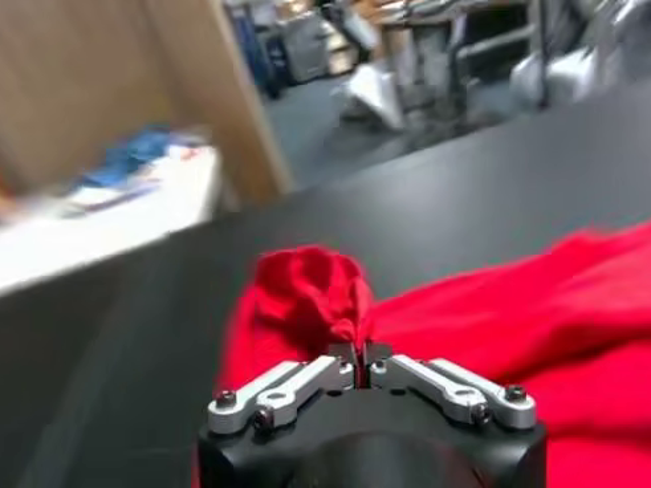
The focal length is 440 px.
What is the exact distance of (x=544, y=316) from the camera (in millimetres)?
256

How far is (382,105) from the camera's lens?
312.0cm

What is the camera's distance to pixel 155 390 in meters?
0.35

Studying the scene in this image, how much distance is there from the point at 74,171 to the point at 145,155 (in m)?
0.56

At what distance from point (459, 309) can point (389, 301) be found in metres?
0.05

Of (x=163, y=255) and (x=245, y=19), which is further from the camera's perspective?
(x=245, y=19)

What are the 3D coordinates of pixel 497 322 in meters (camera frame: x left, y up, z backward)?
(-0.110, -0.050, -0.274)

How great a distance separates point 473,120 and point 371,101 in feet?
2.38

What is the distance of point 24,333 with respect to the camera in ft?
1.65

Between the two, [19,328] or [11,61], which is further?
[11,61]

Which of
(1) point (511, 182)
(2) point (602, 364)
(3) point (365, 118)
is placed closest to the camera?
(2) point (602, 364)

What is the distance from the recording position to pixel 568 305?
25.3 centimetres

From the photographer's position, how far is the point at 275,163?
1027mm

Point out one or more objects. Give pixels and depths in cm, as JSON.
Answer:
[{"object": "T-shirt", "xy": [578, 332], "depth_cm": 25.6}, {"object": "counter", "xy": [472, 199], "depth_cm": 45.5}]

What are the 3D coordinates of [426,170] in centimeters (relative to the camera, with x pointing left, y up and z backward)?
(-12.7, 9.2, -54.4)

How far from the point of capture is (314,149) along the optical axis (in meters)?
3.41

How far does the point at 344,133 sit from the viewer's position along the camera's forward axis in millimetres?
3546

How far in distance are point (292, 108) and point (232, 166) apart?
392.3 cm
